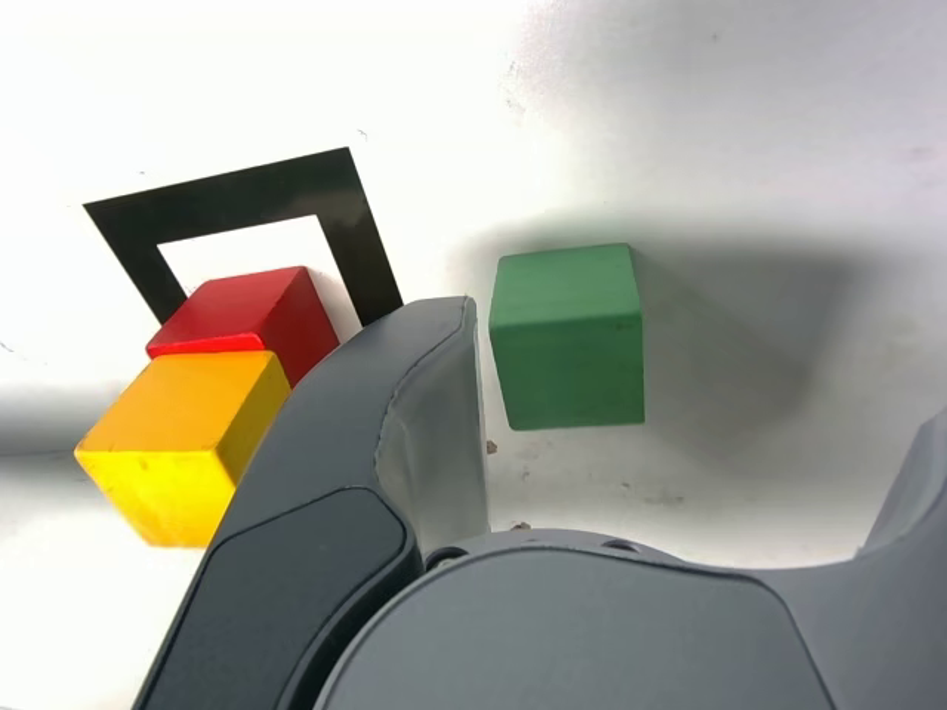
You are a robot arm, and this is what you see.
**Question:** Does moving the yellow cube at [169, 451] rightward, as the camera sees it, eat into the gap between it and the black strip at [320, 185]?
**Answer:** yes

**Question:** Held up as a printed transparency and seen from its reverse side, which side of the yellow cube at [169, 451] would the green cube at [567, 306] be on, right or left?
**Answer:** left

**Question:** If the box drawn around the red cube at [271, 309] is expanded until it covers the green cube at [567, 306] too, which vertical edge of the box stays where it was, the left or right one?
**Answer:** left

